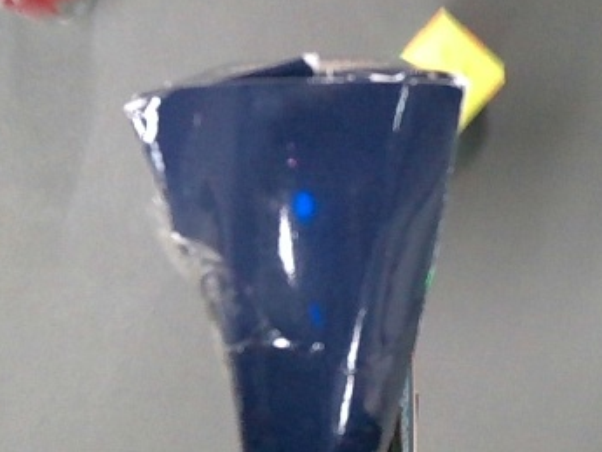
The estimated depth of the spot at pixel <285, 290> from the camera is 10.7 cm.
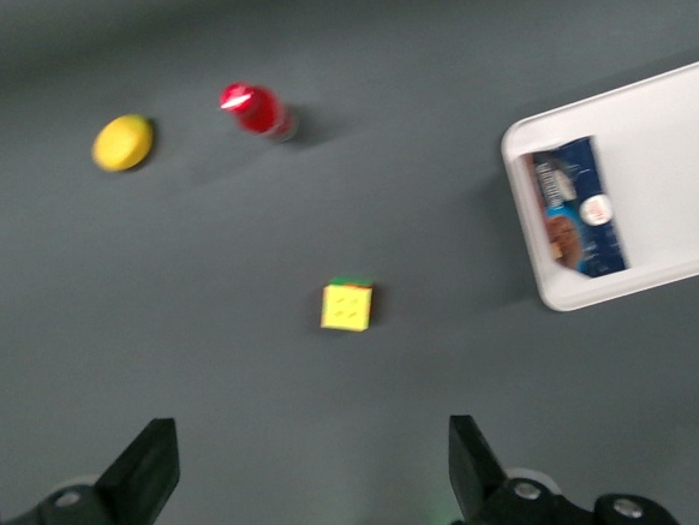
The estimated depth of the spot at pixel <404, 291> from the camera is 58.7 cm.
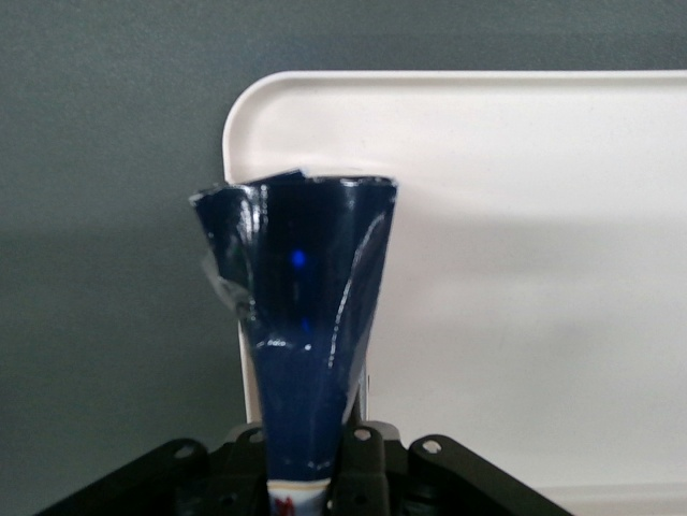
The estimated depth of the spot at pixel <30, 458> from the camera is 24.8 cm.
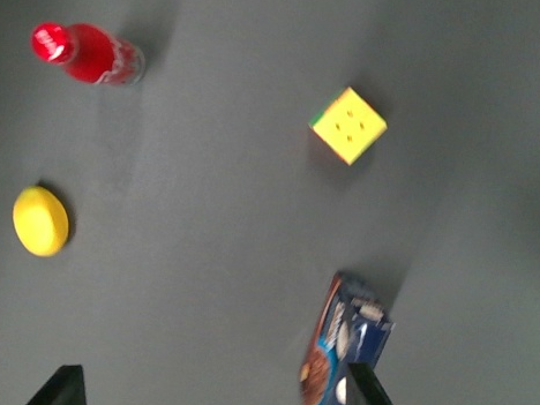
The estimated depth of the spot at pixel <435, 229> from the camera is 50.8 cm.
